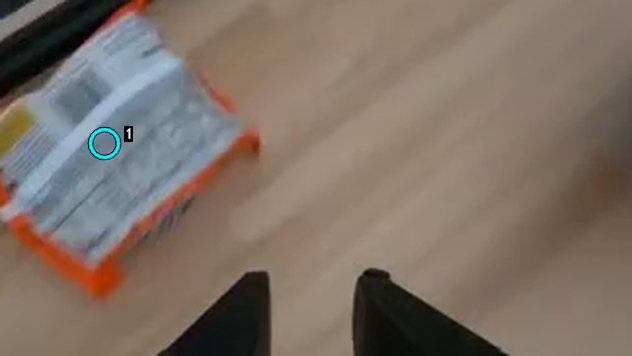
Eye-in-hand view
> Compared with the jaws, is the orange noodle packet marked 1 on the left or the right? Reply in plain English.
Relative to the gripper, the orange noodle packet marked 1 is on the left.
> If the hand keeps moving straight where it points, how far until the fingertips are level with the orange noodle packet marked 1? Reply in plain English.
Counting only the direction the gripper points, the orange noodle packet marked 1 is ahead of the jaw tips by 0.226 metres.
